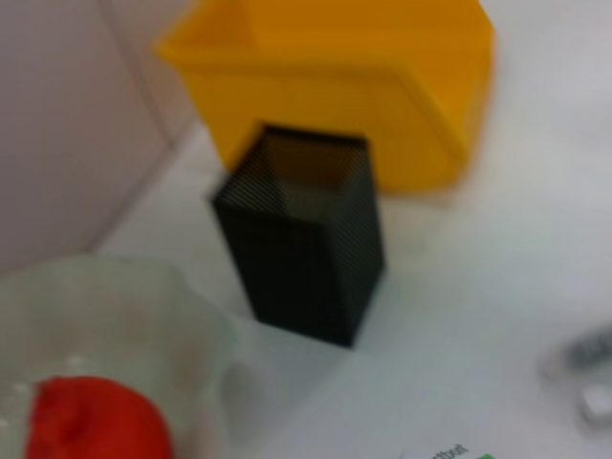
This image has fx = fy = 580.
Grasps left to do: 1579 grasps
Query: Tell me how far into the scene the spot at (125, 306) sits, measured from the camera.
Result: Approx. 0.371 metres
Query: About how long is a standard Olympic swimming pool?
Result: 50 metres
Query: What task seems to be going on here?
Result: Possibly sorting or picking up tabletop items
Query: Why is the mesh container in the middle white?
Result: It isn't white; the mesh container is black.
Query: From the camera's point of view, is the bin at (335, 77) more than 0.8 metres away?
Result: No
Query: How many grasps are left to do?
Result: 1579 grasps
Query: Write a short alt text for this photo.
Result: Blurry view of containers on a white surface
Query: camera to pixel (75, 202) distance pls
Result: Approx. 0.454 metres
